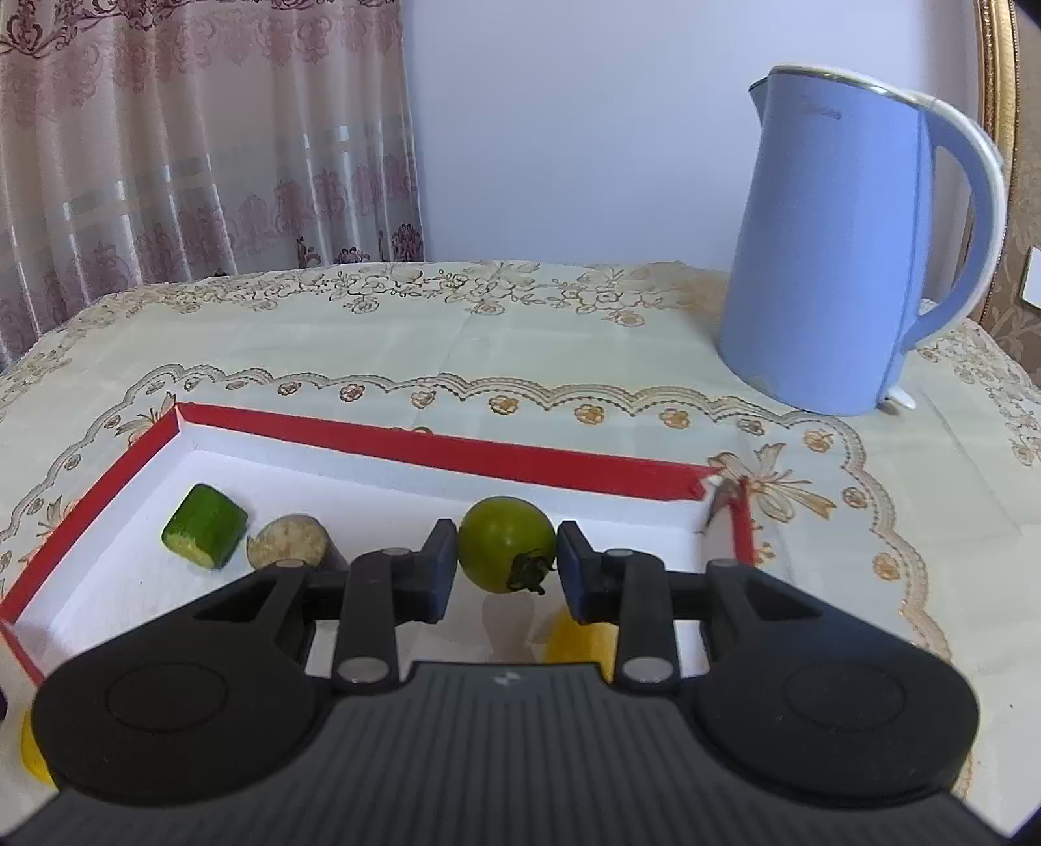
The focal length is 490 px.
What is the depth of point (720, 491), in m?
0.196
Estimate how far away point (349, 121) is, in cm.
98.3
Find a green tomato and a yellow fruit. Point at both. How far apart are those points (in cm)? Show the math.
Green tomato: at (507, 541), depth ≈ 13.3 cm
Yellow fruit: at (572, 641), depth ≈ 13.1 cm
Offset in the image plane ≈ 3.7 cm
Depth offset = 13.3 - 13.1 = 0.2 cm
Straight-line distance = √(offset in the image plane² + depth offset²) = √(3.7² + 0.2²) = 3.7 cm
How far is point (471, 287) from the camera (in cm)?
45.9
